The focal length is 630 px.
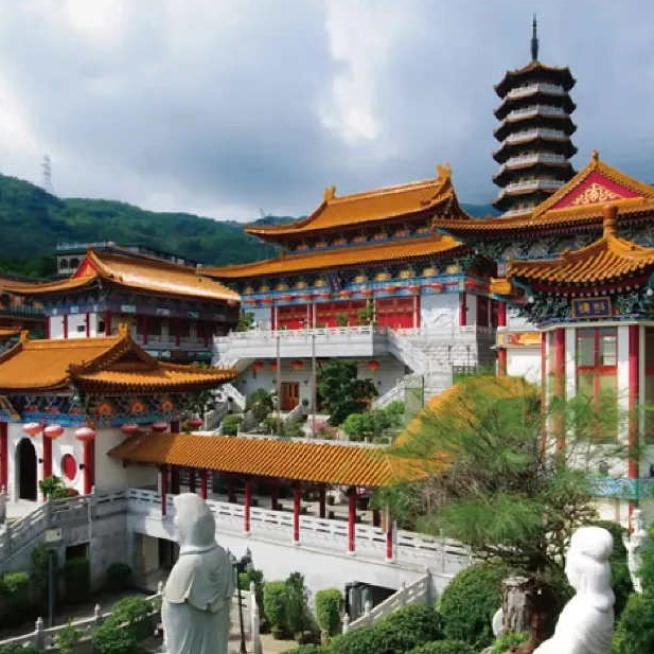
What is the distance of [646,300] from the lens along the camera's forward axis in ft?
40.8

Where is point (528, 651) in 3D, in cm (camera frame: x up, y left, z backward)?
(-367, -228, -687)

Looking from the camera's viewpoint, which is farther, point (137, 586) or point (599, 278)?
point (137, 586)

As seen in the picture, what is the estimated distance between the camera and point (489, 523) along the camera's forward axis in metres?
6.74

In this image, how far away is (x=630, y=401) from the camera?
40.4 ft

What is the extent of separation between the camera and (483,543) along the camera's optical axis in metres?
7.09

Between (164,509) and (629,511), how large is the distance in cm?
1242

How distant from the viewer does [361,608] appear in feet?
45.0

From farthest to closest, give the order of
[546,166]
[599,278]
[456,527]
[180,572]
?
[546,166]
[599,278]
[180,572]
[456,527]

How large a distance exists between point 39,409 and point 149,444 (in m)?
4.33

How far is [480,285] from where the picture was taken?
1151 inches

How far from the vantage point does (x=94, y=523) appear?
18.2m

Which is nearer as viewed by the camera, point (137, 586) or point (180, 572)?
point (180, 572)

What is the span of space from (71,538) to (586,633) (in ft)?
52.5

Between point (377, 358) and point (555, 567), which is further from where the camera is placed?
point (377, 358)

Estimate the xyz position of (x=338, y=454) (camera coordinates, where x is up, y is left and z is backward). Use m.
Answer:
(-2.92, -0.28, -14.38)

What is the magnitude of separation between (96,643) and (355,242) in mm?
24006

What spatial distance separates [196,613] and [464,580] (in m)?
4.97

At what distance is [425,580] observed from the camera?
12749mm

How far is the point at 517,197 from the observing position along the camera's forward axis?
3495 centimetres

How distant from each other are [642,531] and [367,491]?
28.1ft

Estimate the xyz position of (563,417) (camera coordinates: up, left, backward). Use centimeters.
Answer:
(-113, -298, -780)

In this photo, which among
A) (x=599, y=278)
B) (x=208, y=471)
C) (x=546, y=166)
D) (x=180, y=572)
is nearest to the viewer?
(x=180, y=572)
